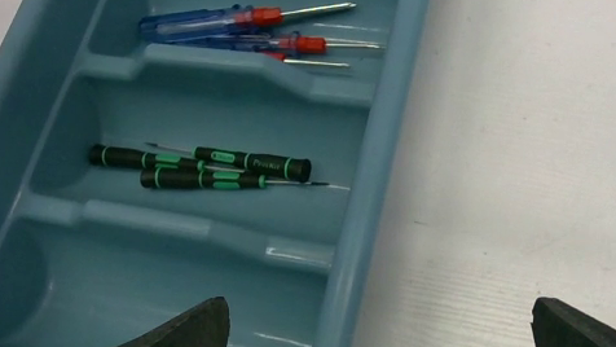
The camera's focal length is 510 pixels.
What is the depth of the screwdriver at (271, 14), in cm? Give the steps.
Real size ≈ 18.9 cm
Endpoints: (140, 32), (355, 4)
Apparent size = √((355 - 140)² + (32 - 4)²) = 217 px
Distance = focal length · real size / apparent size = 510 · 18.9 / 217 = 44.4 cm
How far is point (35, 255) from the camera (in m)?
0.38
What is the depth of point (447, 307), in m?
0.35
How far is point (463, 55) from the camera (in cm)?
40.8
